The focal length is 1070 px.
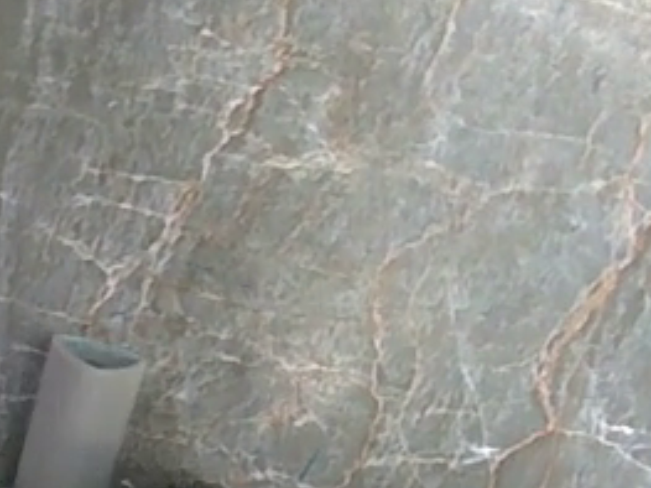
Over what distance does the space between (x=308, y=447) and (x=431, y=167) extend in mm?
41

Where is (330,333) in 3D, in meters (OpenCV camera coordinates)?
(0.000, 0.012, 0.147)

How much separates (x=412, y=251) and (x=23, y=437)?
58 millimetres

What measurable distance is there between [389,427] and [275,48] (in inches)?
2.10

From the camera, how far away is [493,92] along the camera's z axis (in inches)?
5.69

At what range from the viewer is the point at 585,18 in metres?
0.145

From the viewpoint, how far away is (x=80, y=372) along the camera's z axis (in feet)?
0.439

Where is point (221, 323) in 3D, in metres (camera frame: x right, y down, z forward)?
(-0.014, 0.011, 0.143)

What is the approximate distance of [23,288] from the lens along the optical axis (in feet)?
0.448

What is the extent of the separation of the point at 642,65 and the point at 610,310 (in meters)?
0.032

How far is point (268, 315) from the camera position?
0.473 feet

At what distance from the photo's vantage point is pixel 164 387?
0.143m

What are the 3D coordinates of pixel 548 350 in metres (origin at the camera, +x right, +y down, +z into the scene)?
(0.029, 0.015, 0.154)

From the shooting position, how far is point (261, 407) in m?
0.147

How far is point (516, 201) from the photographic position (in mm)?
148

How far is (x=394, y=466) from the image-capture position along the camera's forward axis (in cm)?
15.3
